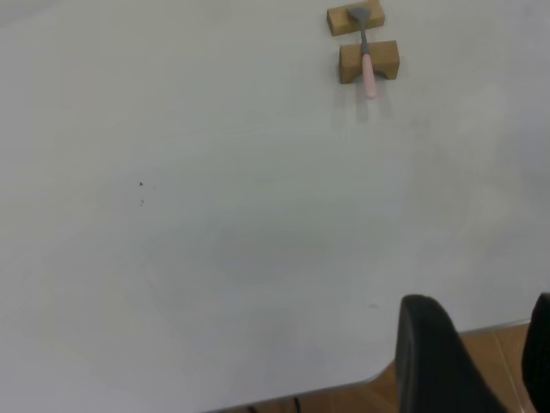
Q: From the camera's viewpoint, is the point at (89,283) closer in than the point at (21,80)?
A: Yes.
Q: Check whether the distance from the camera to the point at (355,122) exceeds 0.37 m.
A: Yes.
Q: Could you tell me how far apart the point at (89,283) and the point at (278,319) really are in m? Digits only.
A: 0.183
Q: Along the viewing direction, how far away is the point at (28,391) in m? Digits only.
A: 0.460
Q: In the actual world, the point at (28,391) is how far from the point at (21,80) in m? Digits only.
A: 0.357
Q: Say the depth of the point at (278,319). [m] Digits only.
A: 0.471
